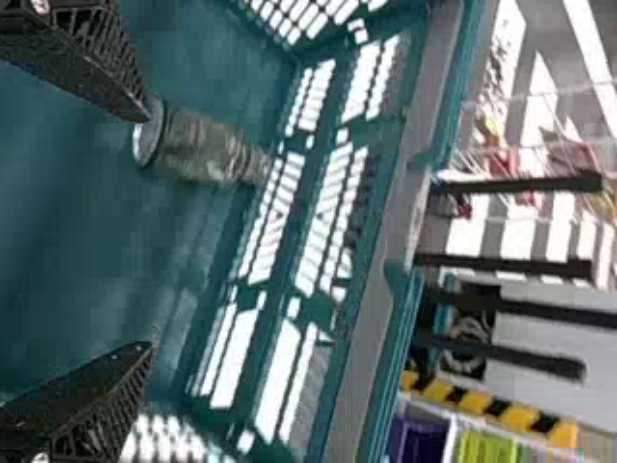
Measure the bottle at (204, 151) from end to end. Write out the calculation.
Actual size ≈ 14.6 cm
Endpoints: (135, 127), (266, 173)
Apparent size = sqrt((266 - 135)^2 + (173 - 127)^2) = 139 px
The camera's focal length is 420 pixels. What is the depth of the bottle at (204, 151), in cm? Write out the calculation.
Depth = focal length * actual size / apparent size = 420 * 14.6 / 139 = 44.1 cm
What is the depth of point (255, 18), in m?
0.464
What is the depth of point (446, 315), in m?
2.164
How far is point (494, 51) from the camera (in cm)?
259.8
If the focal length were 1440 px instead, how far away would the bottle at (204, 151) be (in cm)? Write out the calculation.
Depth = focal length * actual size / apparent size = 1440 * 14.6 / 139 = 151.3 cm
